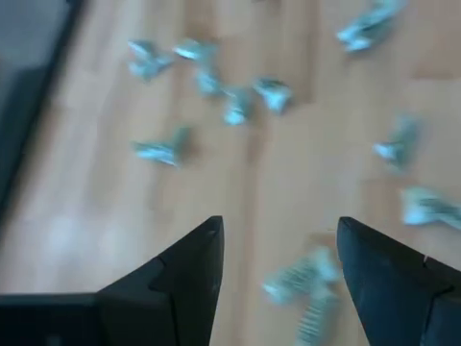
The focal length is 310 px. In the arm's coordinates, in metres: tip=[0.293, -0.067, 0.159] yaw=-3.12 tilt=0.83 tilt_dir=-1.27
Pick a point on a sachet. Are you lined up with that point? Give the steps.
Sachet: at (303, 280)
Where the gripper would land if it went straight down: (325, 281)
Offset right in the picture ≈ -0.017 m
Offset up in the picture ≈ 0.001 m
Picture right, in the arm's axes = (cos(yaw), sin(yaw)) = (cos(-3.12), sin(-3.12)) = (-1.000, -0.022)
Picture up, in the arm's axes = (-sin(yaw), cos(yaw)) = (0.022, -1.000)
Move = offset right · picture right + offset up · picture up = -0.017 · (-1.000, -0.022) + 0.001 · (0.022, -1.000) = (0.017, -0.001) m
New position = tip + move = (0.293, -0.067) + (0.017, -0.001) = (0.310, -0.068) m
Length of the move = √(0.017² + (-0.001)²) = 0.017 m
Lined up (within 0.02 m)? 0.017 < 0.02, so yes
